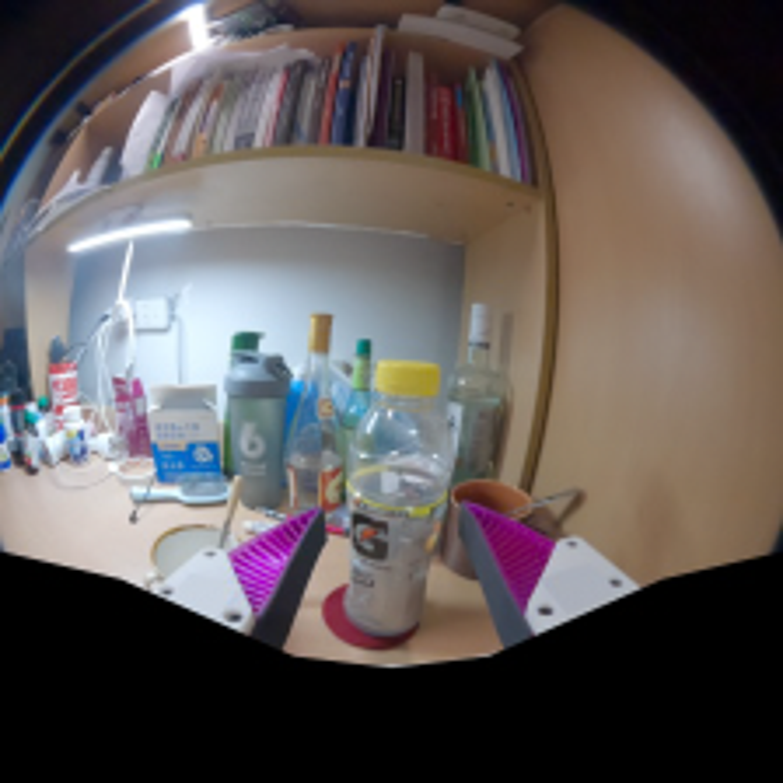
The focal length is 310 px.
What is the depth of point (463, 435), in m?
0.407
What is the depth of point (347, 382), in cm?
45.8
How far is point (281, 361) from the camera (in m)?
0.396
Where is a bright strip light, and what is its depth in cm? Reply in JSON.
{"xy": [162, 225], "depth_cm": 30.6}
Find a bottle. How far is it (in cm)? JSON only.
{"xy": [400, 459], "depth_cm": 16.1}
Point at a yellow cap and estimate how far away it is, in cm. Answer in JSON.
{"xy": [407, 379], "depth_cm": 16.6}
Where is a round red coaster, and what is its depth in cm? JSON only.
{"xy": [333, 609], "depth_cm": 22.7}
